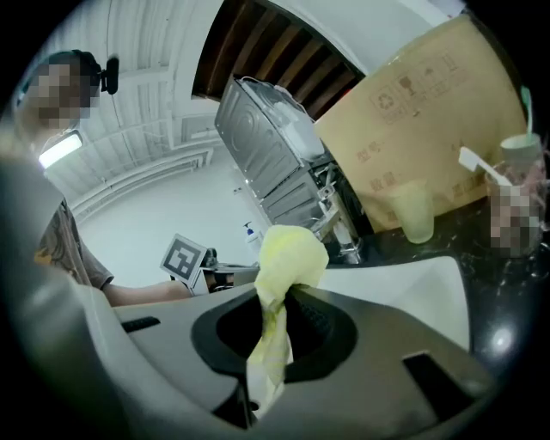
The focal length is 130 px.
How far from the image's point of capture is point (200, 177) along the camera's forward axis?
2.186 meters

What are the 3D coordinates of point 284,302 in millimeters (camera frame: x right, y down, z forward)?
(6, 70, 94)

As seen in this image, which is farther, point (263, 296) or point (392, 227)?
point (392, 227)

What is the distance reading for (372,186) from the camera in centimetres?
26.1

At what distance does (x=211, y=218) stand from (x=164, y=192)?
0.953 m

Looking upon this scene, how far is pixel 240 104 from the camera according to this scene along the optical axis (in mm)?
666

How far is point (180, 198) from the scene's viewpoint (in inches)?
75.10

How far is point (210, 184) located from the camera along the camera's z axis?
2263mm

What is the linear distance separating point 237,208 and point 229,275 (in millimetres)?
2320

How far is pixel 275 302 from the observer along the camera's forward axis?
8.7 cm

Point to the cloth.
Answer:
(290,254)

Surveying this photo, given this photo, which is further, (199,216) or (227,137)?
(199,216)

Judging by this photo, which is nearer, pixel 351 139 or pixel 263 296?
pixel 263 296

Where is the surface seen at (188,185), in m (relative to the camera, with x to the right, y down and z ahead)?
(-1.569, -0.571, 2.034)

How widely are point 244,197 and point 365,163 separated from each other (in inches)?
97.39

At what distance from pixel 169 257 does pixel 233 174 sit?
267.9cm

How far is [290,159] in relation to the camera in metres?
0.652

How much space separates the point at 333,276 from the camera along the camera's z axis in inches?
10.41
